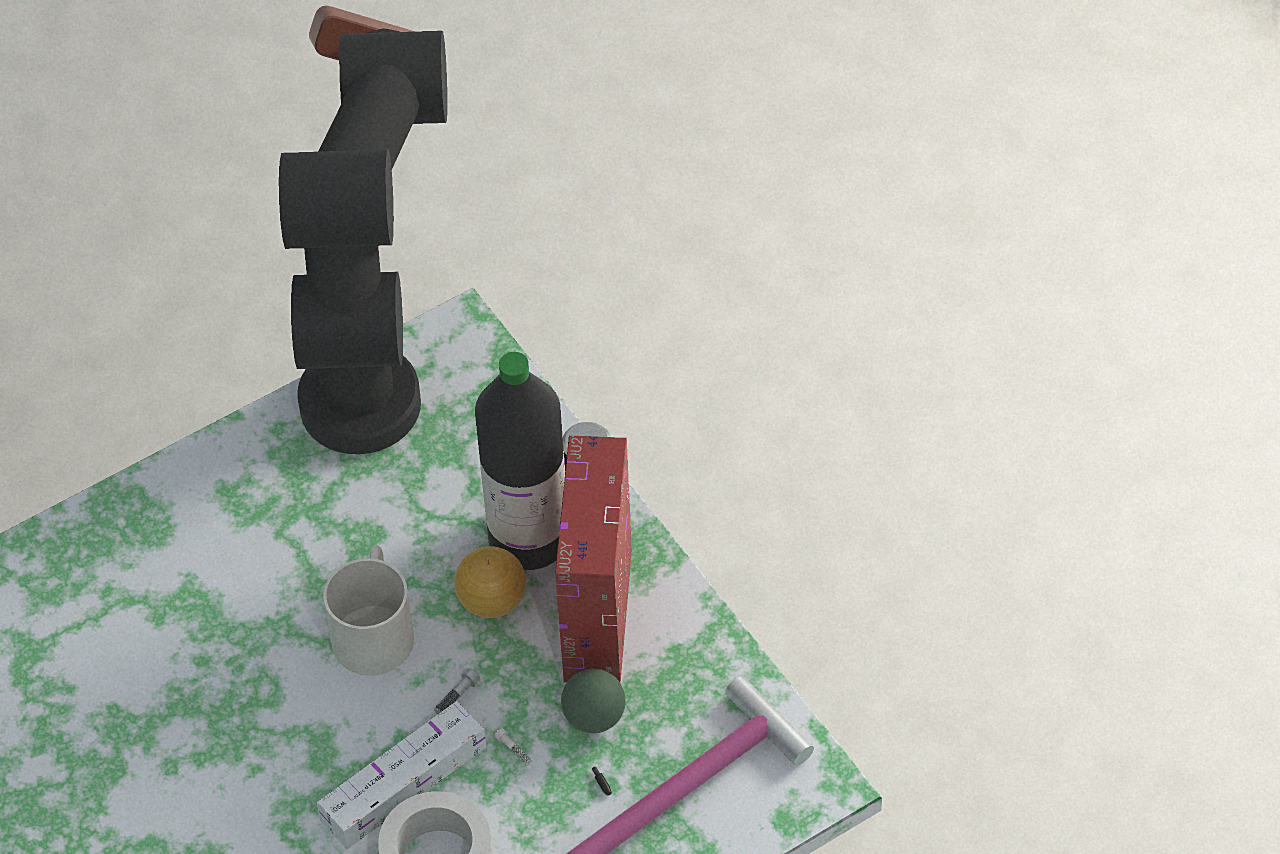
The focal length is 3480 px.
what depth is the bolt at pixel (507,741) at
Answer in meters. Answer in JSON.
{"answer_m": 3.59}
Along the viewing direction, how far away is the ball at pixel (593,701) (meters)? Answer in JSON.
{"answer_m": 3.56}
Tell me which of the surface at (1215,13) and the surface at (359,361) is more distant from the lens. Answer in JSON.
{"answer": "surface at (1215,13)"}
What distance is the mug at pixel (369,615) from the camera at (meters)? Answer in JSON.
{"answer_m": 3.69}
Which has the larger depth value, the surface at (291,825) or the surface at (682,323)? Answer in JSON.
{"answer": "surface at (682,323)"}
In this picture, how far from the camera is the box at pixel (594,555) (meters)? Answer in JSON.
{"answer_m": 3.49}
